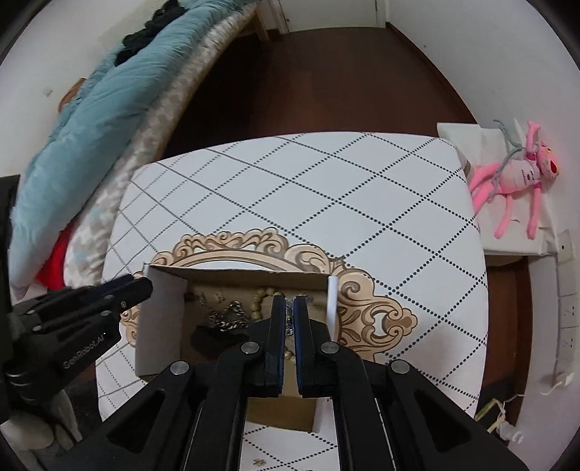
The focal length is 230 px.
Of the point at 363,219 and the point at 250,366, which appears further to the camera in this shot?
the point at 363,219

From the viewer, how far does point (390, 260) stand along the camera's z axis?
0.211 m

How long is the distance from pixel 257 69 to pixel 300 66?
28.8cm

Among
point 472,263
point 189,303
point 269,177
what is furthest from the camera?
point 269,177

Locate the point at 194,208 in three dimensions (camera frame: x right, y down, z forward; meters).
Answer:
(-0.128, -0.037, 0.288)

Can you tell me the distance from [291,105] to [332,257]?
3.203 feet

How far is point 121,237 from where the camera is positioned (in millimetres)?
310

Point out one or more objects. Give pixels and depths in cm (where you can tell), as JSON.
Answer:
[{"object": "cardboard box", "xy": [161, 311], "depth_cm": 20.0}, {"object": "thin silver chain", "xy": [289, 326]}, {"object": "blue quilt", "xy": [88, 116]}, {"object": "pink plush toy", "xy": [519, 175]}]

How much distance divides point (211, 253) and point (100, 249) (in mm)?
289

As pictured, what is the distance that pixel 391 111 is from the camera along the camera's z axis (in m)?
0.833

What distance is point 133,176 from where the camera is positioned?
1.183ft

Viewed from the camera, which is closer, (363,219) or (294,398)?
(294,398)

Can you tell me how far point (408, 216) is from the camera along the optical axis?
0.221 metres

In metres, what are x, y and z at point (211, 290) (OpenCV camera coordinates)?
(-0.088, 0.060, 0.238)

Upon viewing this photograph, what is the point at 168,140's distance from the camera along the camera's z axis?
517 millimetres

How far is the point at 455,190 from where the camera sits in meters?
0.217

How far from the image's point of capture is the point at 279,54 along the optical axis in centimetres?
121.3

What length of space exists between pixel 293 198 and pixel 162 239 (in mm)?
190
